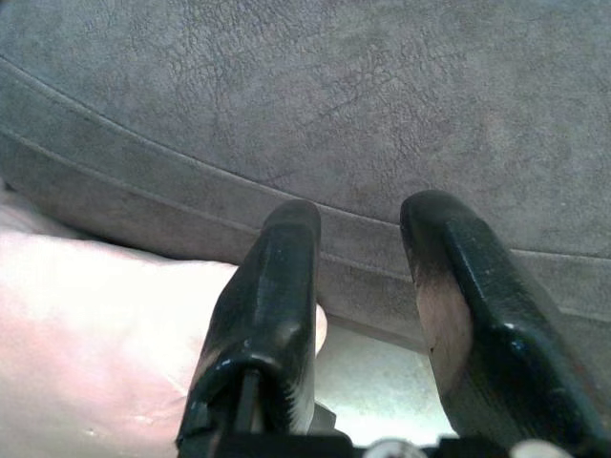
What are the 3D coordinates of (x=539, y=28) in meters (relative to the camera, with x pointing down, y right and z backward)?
(-0.102, 0.125, -0.204)

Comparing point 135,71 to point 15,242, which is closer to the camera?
point 135,71

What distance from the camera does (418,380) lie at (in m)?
0.55

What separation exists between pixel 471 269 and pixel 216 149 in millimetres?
174

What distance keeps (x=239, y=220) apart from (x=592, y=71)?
209mm

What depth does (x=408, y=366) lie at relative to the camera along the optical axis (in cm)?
56.3

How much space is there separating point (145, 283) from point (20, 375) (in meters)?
0.11

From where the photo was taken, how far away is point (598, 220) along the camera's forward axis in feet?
0.65

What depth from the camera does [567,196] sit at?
0.20 meters

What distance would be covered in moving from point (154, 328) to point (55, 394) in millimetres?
90

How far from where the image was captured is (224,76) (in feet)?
0.67

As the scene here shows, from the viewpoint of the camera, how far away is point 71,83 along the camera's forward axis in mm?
214

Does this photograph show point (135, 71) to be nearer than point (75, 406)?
Yes

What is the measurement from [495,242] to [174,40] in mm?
200

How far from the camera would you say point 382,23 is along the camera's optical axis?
203 mm

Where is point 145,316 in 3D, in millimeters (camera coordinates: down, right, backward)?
(67, -112, -272)

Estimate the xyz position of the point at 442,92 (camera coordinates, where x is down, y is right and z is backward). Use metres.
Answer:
(-0.066, 0.070, -0.196)

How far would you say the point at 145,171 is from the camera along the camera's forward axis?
0.23 metres

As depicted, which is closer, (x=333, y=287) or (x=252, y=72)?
(x=252, y=72)

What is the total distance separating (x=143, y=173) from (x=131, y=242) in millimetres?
89

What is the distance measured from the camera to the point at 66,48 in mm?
212
